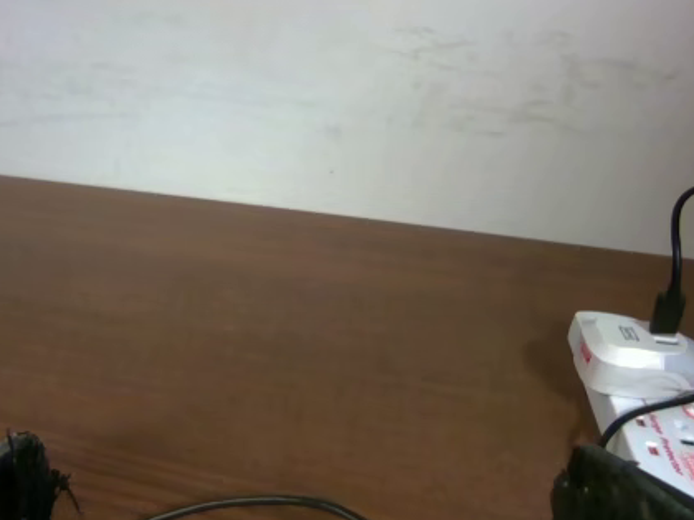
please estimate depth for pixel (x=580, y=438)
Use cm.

35.3 centimeters

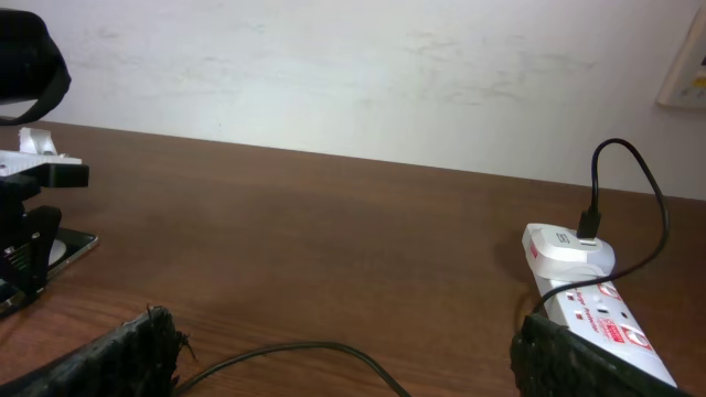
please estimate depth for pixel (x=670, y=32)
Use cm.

47.9 centimeters

